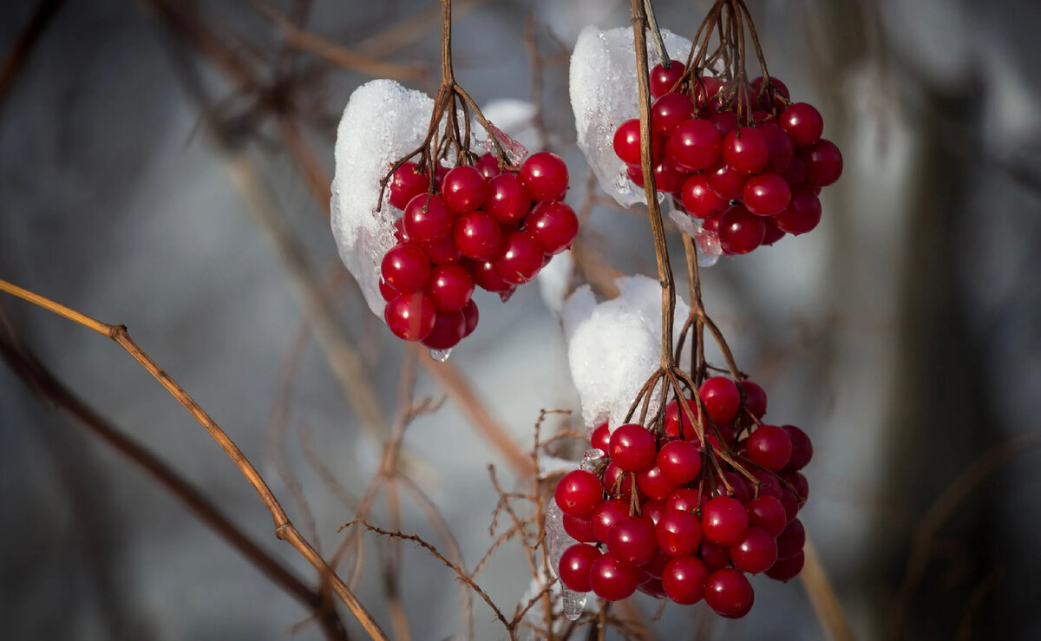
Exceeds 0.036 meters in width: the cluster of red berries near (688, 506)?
Yes.

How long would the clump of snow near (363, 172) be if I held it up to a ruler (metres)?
0.046

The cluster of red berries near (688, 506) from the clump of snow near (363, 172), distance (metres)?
0.090

